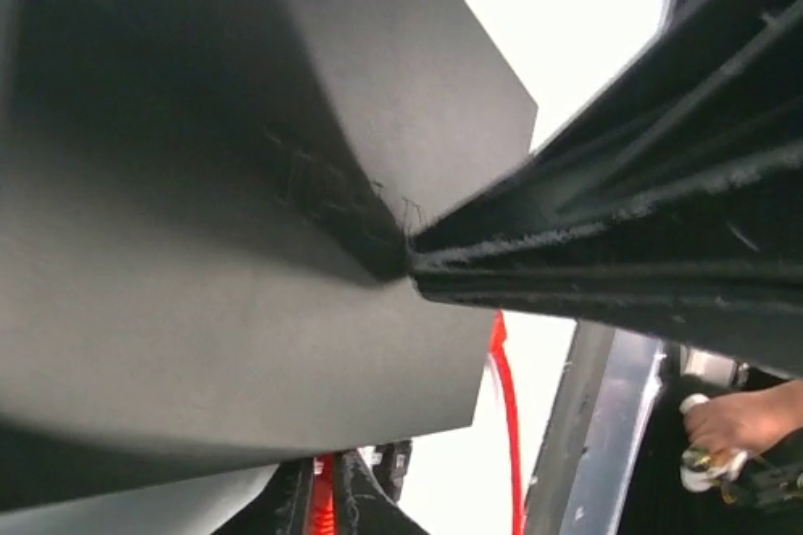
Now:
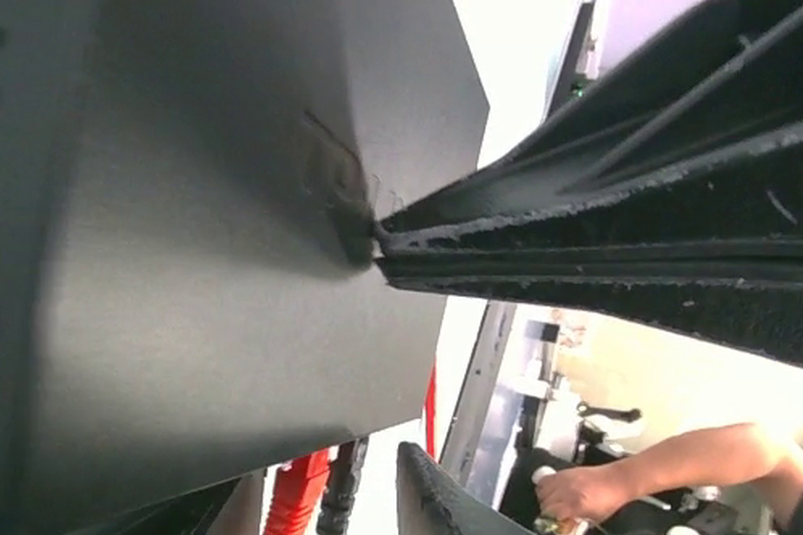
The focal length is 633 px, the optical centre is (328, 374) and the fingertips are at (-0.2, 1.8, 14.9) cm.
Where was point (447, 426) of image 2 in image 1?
[560, 372]
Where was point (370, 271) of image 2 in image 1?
[403, 284]
